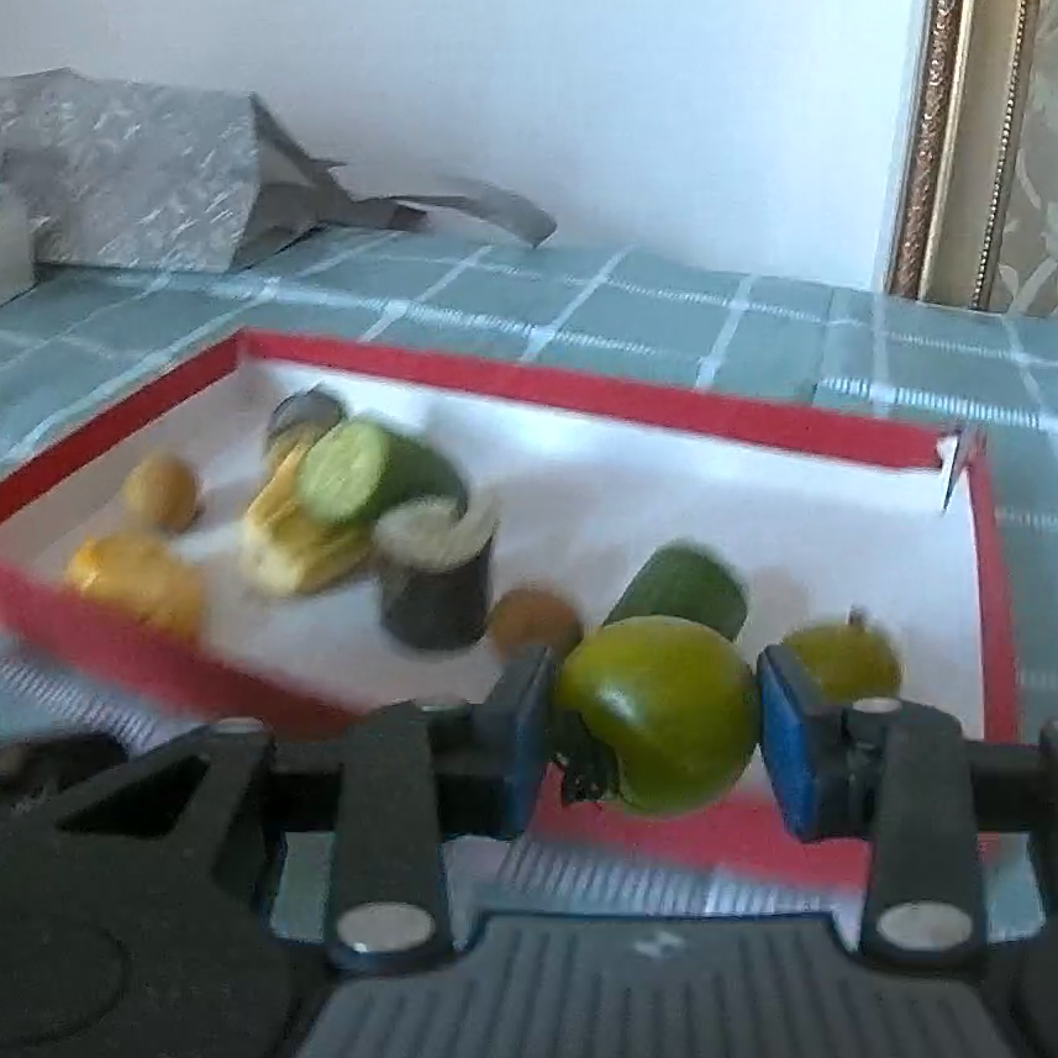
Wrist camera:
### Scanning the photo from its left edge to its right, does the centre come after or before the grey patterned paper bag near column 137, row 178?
after

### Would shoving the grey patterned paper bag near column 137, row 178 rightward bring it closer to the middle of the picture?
yes

